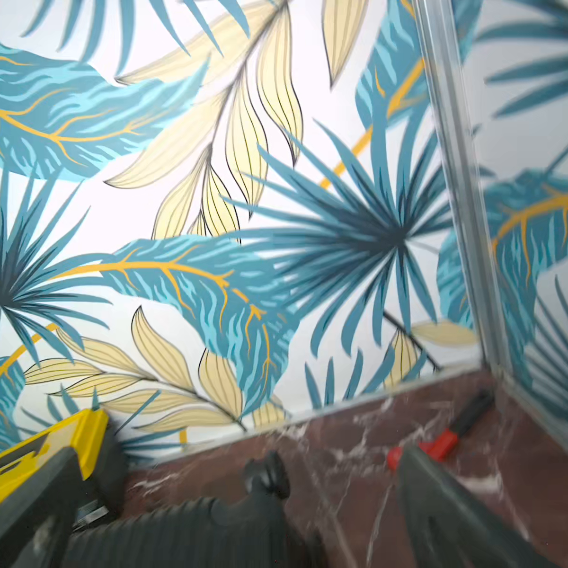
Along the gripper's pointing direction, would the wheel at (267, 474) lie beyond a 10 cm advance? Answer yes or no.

yes

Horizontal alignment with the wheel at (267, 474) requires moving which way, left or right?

Horizontally, the wheel at (267, 474) is offset from the gripper to the right.

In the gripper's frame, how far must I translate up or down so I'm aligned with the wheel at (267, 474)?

For the arm to point straight at the wheel at (267, 474), its up/down shift in the tool frame is 25.8 cm down.

